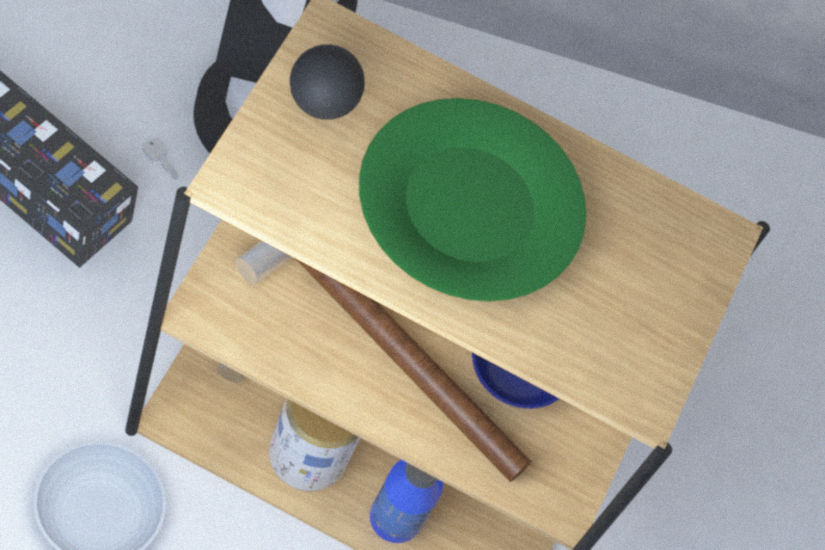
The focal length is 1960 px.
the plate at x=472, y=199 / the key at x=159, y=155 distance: 0.56 m
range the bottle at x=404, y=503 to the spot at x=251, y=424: 0.19 m
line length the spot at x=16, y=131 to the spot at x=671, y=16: 0.77 m
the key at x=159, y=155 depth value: 1.95 m
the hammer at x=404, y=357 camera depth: 1.63 m
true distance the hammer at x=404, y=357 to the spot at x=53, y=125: 0.46 m
